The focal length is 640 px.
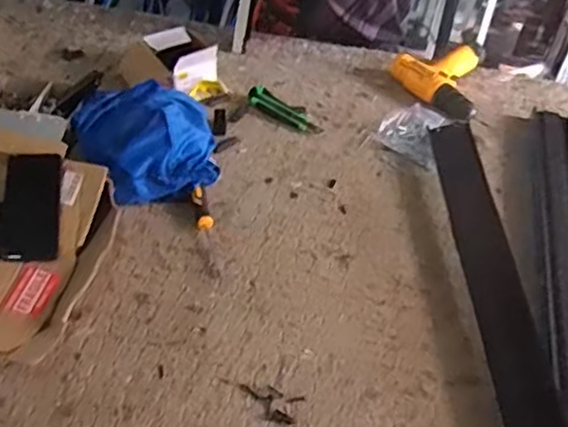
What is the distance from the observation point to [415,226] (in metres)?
1.016

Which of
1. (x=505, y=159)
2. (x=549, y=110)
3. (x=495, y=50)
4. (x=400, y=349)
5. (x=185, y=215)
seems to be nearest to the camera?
(x=400, y=349)

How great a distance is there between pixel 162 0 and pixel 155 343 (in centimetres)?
225.2

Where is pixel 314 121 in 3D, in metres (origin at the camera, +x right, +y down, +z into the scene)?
(0.054, -0.165, 1.179)

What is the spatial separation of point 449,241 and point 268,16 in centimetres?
73.1

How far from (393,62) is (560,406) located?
76.7 centimetres

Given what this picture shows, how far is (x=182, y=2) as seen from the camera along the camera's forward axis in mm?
2807

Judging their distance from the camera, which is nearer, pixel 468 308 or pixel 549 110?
pixel 468 308

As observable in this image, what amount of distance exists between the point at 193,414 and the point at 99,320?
18.3cm

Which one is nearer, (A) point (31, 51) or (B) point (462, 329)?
(B) point (462, 329)

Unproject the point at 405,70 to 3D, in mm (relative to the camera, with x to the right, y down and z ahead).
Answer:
(231, -270, 1265)

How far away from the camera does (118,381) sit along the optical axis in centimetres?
75.6

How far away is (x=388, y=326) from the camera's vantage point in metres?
0.866

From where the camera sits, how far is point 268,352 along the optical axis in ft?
2.654

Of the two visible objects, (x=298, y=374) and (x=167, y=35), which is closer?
(x=298, y=374)

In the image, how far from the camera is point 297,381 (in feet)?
2.570

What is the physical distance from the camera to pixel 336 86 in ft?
4.158

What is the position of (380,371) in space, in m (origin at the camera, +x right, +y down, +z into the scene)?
(0.122, 0.200, 0.813)

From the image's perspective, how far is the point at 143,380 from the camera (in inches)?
30.05

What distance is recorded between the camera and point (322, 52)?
1.351 metres

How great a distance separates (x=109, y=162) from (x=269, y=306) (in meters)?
0.320

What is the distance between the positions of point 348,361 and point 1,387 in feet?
1.399

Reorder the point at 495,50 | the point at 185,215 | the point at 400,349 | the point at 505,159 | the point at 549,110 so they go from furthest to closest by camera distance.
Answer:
the point at 495,50 → the point at 549,110 → the point at 505,159 → the point at 185,215 → the point at 400,349
